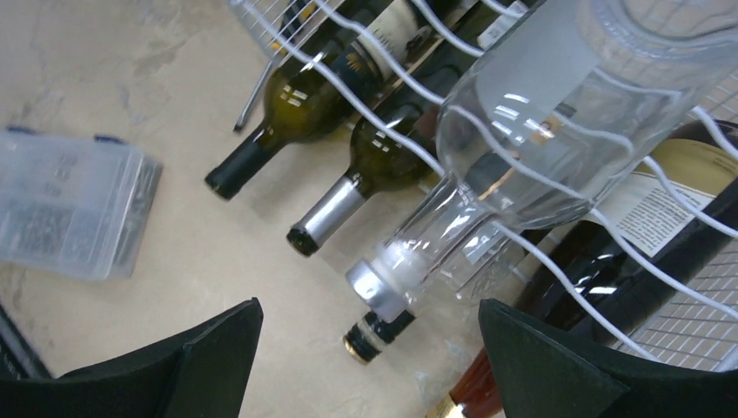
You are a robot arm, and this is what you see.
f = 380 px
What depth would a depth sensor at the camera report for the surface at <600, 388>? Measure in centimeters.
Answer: about 6.9 cm
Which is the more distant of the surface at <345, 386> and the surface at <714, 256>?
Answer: the surface at <345, 386>
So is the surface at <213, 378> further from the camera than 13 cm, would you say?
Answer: no
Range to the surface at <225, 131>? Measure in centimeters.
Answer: about 40.6 cm
